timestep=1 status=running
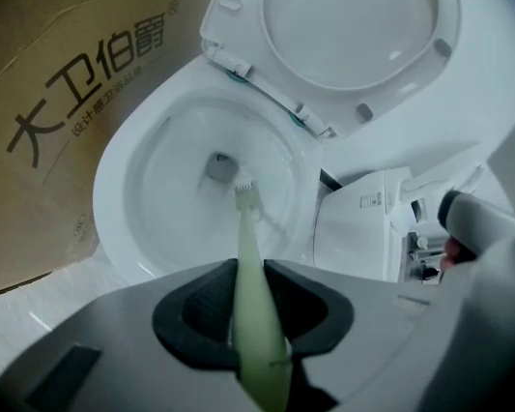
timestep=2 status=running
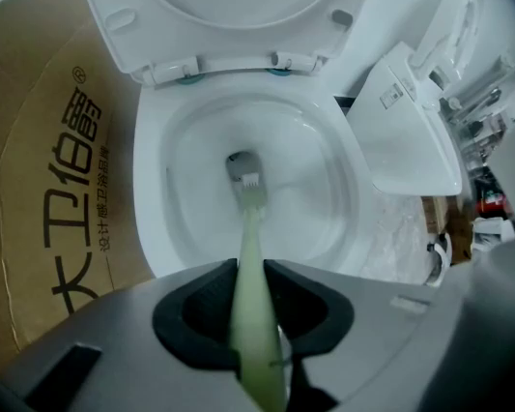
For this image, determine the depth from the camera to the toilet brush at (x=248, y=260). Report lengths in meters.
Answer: 0.110 m.
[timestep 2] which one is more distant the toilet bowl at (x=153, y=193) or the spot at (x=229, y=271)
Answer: The toilet bowl at (x=153, y=193).
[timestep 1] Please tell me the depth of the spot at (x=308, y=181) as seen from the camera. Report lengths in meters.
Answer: 0.290 m.
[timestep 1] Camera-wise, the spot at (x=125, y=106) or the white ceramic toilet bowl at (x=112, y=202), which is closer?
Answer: The white ceramic toilet bowl at (x=112, y=202).
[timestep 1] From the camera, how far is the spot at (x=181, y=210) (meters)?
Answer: 0.280 m.
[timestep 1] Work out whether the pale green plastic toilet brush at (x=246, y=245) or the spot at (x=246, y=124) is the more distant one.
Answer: The spot at (x=246, y=124).
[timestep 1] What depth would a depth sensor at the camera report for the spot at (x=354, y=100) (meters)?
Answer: 0.200 m.
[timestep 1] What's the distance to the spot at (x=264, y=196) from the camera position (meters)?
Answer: 0.353 m.
